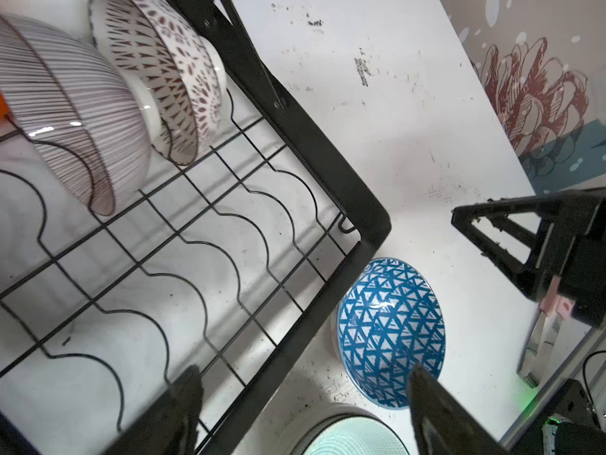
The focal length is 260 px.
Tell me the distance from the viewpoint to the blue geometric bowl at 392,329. Roughly 28.0 centimetres
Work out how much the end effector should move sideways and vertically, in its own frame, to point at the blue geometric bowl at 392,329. 9.8 centimetres to the right, 13.0 centimetres down
